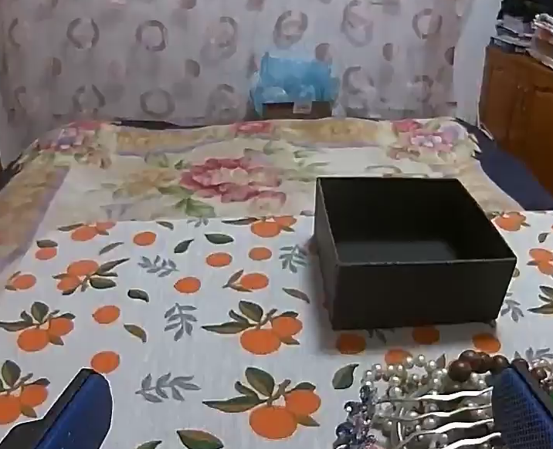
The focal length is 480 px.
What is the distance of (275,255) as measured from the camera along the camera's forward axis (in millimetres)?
400

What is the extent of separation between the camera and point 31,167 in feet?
3.897

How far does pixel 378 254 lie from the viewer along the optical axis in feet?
1.307

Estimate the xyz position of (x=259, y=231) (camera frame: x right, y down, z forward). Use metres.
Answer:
(-0.016, 0.006, 0.431)

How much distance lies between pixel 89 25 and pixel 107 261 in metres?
1.910

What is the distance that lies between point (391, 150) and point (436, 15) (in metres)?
1.062

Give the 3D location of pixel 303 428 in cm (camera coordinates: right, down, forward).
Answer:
(1.4, 11.5, 25.1)

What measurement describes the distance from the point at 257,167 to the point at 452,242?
3.029 ft

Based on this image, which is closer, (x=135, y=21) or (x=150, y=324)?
(x=150, y=324)

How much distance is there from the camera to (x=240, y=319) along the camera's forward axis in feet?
1.090

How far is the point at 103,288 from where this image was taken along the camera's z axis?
360 mm

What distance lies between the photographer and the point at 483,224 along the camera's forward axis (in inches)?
13.62

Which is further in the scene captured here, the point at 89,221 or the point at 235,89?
the point at 235,89

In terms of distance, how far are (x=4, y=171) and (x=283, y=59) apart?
1355 mm

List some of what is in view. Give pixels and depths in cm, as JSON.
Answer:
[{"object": "flowered bed cover", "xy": [242, 168], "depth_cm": 127.1}, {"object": "silver hair comb", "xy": [445, 406], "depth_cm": 24.1}]

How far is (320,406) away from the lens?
0.264 m

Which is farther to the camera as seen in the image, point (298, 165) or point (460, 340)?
point (298, 165)

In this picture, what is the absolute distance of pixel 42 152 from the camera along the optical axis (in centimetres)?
127.3
